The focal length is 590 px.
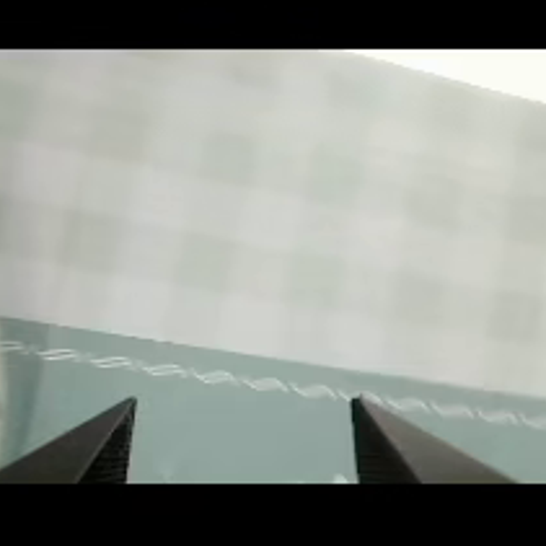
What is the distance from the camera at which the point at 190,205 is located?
429 millimetres

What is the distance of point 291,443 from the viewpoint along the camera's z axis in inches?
16.30

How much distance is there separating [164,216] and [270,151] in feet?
0.31

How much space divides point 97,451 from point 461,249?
0.38 metres

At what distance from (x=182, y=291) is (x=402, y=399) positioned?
0.18 m

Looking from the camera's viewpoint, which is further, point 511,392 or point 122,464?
point 511,392

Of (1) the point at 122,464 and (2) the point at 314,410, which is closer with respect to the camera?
(1) the point at 122,464

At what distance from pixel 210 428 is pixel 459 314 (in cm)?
20.7

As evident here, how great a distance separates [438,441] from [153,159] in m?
0.33

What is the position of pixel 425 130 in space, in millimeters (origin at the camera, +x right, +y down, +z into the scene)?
(120, -112, 481)

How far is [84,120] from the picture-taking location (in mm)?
423

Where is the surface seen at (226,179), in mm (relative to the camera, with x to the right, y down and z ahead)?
(-34, -69, 439)

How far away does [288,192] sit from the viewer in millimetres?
448

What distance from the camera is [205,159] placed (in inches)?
17.24

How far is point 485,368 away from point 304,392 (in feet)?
0.47

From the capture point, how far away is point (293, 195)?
448mm

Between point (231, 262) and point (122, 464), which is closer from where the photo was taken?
point (122, 464)

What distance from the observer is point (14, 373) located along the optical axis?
382mm

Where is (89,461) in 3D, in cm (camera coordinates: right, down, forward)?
(-4.6, 4.7, 14.4)

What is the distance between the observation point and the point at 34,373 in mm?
385

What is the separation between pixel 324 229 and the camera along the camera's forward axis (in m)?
0.45
